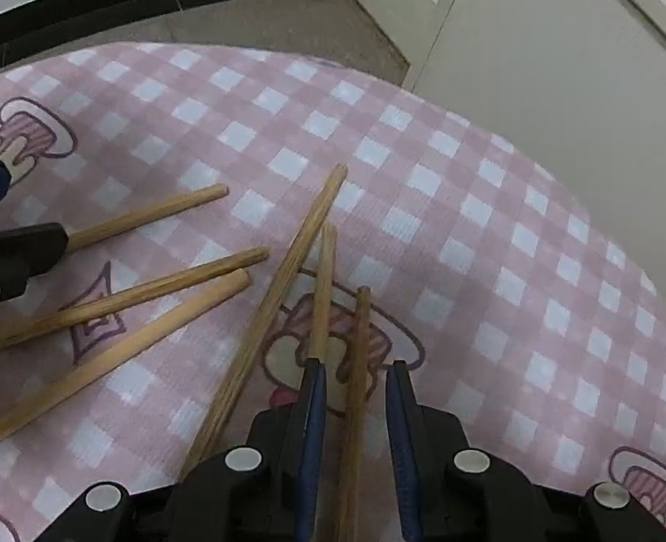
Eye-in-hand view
Depth-wise, of pixel (x=566, y=145) and pixel (x=635, y=35), the nearer is pixel (x=635, y=35).
The depth of pixel (x=604, y=281) is 17.6 cm.
The distance from the camera to pixel (x=63, y=456) is 11.5 cm.
In this photo, of pixel (x=52, y=201) and pixel (x=254, y=487), the one closer to the camera is pixel (x=254, y=487).
Pixel (x=507, y=531) lies at roughly 6.0 cm from the camera.
